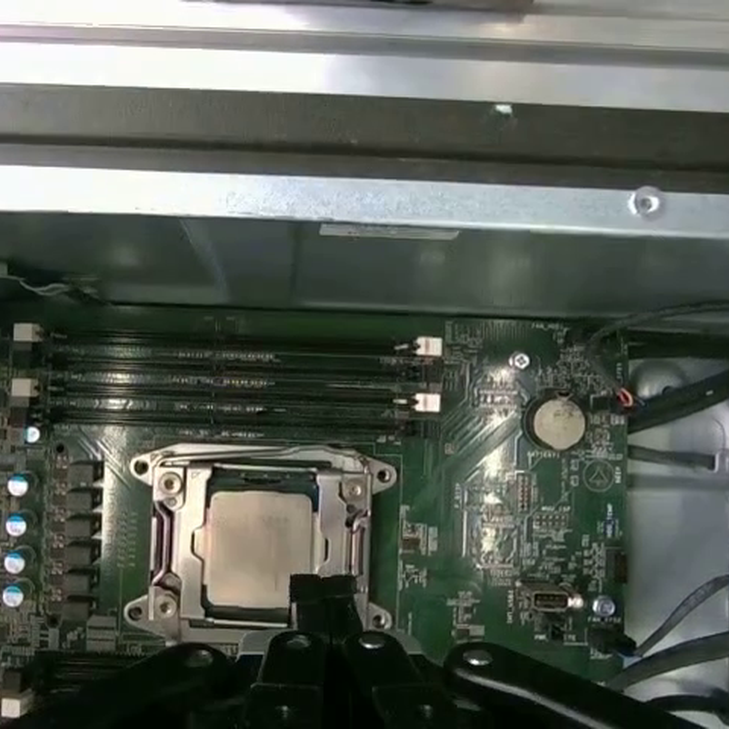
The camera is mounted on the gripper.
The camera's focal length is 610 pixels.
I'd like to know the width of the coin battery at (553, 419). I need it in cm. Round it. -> About 2 centimeters, judging by the image.
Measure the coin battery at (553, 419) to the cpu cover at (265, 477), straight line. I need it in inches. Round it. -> About 4 inches.
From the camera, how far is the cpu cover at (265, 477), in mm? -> Somewhere near 231 millimeters.
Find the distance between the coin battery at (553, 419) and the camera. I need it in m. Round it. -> I'd estimate 0.23 meters.
